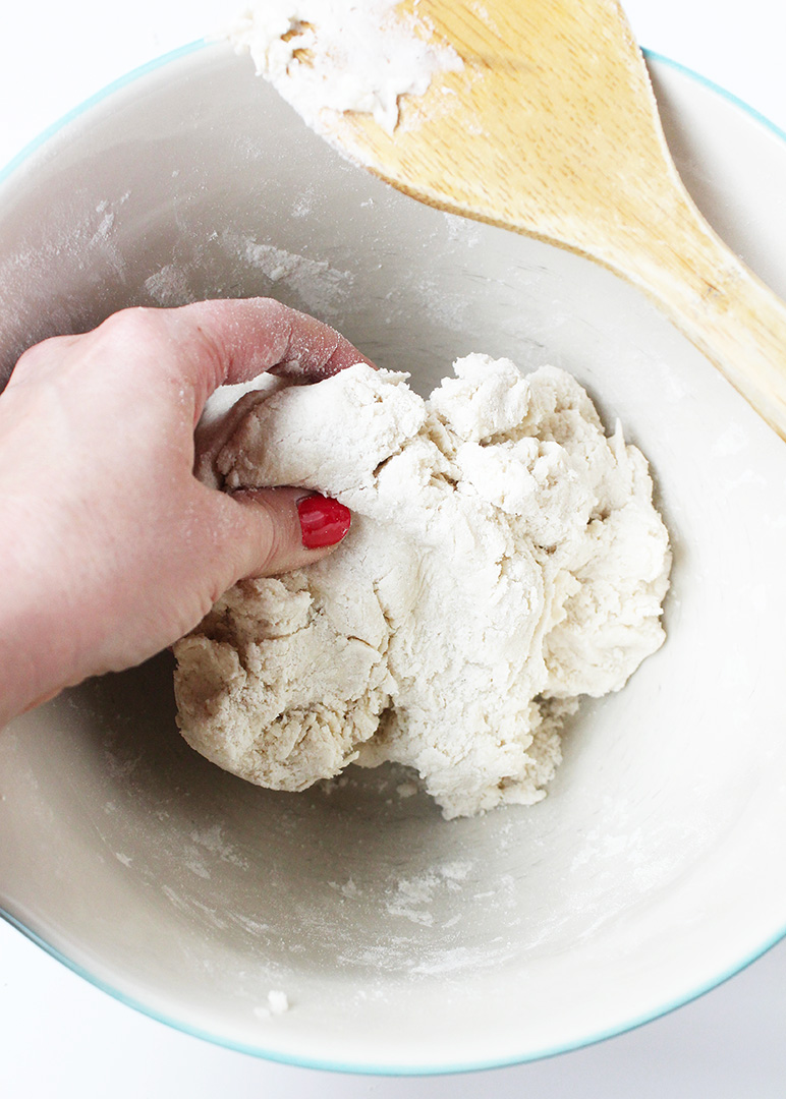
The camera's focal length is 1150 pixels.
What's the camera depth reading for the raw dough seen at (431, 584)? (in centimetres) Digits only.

28.4

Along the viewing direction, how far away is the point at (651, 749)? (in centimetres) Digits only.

30.1

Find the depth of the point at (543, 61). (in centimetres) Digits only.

25.8

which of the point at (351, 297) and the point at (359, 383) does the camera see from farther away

point at (351, 297)

